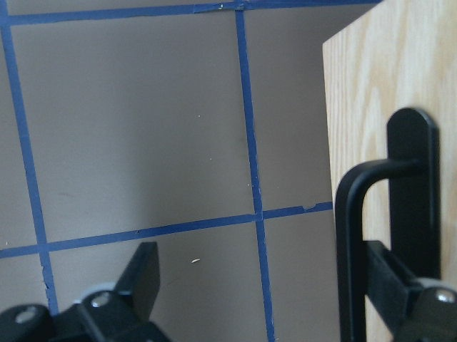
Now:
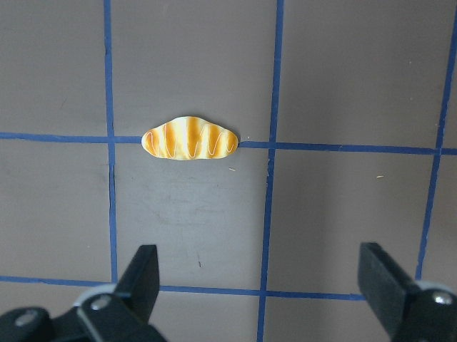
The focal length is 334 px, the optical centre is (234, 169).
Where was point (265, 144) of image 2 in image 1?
[34, 247]
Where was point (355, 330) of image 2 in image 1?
out of view
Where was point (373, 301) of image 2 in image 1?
on the gripper
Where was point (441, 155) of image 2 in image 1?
[264, 220]
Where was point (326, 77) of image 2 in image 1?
[97, 148]
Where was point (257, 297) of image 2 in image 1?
out of view
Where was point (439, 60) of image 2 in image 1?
[234, 109]
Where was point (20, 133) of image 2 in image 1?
out of view
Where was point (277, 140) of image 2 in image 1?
[49, 239]
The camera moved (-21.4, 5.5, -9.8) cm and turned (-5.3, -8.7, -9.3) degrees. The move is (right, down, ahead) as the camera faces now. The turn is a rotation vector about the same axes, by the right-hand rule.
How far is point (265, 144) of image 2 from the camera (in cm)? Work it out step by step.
Same point in image 1: (34, 247)
Lens distortion: small
Without the rotation = (34, 247) rotated by (5.3, 8.7, 9.3) degrees = (93, 184)
Parallax in x = 93 - 265 = -172 px
Pixels from centre = 93 - 234 = -141 px
Depth = (focal length * move right - pixels from centre * move ahead) / parallax = (334 * (-21.4) - (-141) * (-9.8)) / (-172) = (-7147.6 - 1381.8) / (-172) = -8529.4 / (-172) = 49.6 cm
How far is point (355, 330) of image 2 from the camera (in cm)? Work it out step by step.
Same point in image 1: out of view, so can't triangulate
Estimated depth ≈ 54.6 cm
